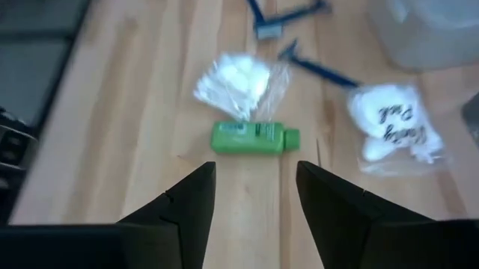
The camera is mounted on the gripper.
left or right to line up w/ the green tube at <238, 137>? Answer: My answer: left.
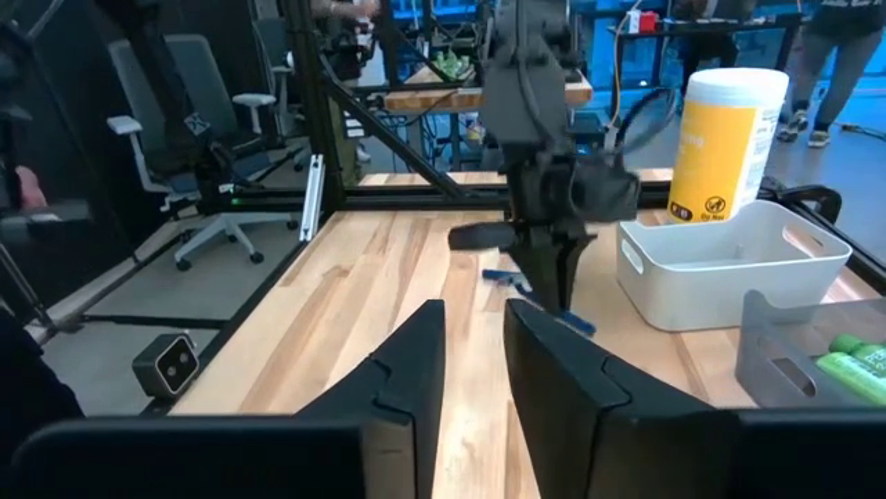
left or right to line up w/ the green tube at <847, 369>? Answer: My answer: right.
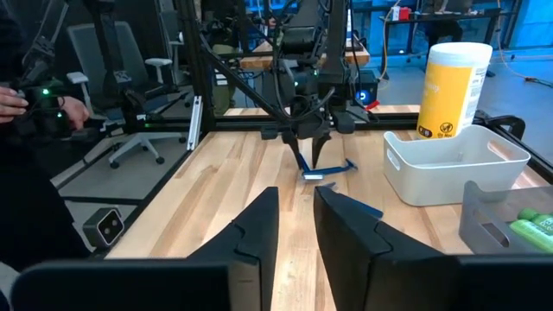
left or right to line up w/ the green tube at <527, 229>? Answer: My answer: right.
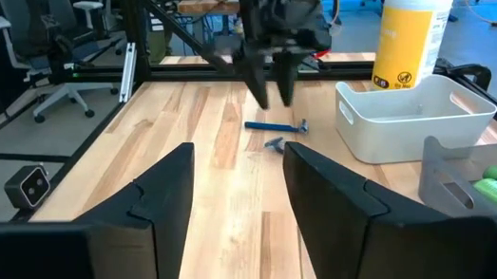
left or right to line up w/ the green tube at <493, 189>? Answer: My answer: right.
